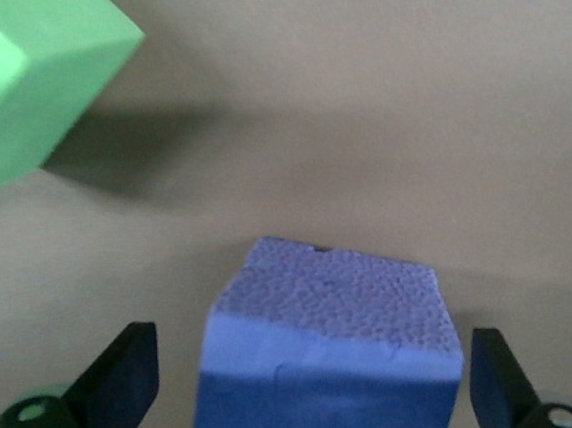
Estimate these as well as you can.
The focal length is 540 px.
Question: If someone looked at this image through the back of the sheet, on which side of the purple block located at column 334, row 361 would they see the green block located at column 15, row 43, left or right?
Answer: Right.

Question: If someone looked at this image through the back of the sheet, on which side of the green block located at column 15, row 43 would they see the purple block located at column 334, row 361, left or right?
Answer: Left.

